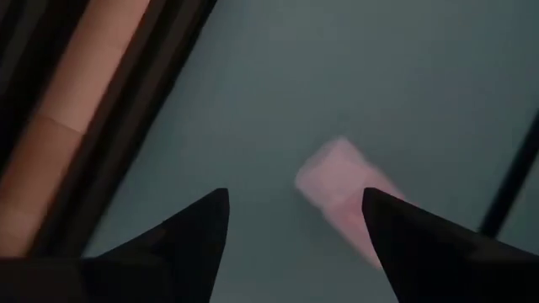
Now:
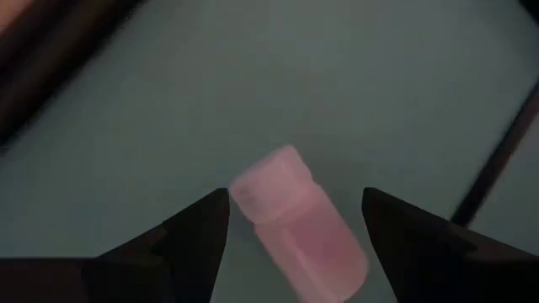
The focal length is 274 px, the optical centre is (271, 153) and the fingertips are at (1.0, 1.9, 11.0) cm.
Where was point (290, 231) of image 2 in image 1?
[354, 211]
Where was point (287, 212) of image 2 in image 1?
[349, 197]
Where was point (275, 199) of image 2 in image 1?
[338, 188]
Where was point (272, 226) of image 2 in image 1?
[339, 209]
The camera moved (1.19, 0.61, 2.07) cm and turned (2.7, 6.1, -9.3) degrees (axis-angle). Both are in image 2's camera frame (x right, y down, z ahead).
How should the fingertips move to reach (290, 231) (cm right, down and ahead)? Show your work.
In image 1: (354, 211)
Lens distortion: small
Without the rotation = (354, 211) rotated by (-2.7, -6.1, 9.3) degrees = (313, 233)
Shift in x = 313 − 290 = 23 px
Pixels from centre = 313 − 271 = 42 px
Depth = (focal length × move right − pixels from centre × move ahead) / shift = (274 × 1.19 − 42 × 2.07) / 23 = (326.06 − 86.94) / 23 = 239.12 / 23 = 10.4 cm
Right of the camera = (x − centre x) × depth / focal length = (290 − 271) × 10.4 / 274 = 0.7 cm
Down from the camera = (y − centre y) × depth / focal length = (231 − 153) × 10.4 / 274 = 3.0 cm
Offset = (right, down, depth) − fingertips = (0.7, 3.0, 10.4) − (1.0, 1.9, 11.0) = (-0.3, 1.1, -0.6) cm
Between the fingers? yes
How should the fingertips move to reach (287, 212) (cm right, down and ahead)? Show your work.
In image 1: (349, 197)
Lens distortion: small
Without the rotation = (349, 197) rotated by (-2.7, -6.1, 9.3) degrees = (310, 219)
Shift in x = 310 − 287 = 23 px
Pixels from centre = 310 − 271 = 39 px
Depth = (focal length × move right − pixels from centre × move ahead) / shift = (274 × 1.19 − 39 × 2.07) / 23 = (326.06 − 80.73) / 23 = 245.33 / 23 = 10.7 cm
Right of the camera = (x − centre x) × depth / focal length = (287 − 271) × 10.7 / 274 = 0.6 cm
Down from the camera = (y − centre y) × depth / focal length = (212 − 153) × 10.7 / 274 = 2.3 cm
Offset = (right, down, depth) − fingertips = (0.6, 2.3, 10.7) − (1.0, 1.9, 11.0) = (-0.4, 0.4, -0.3) cm
Between the fingers? yes
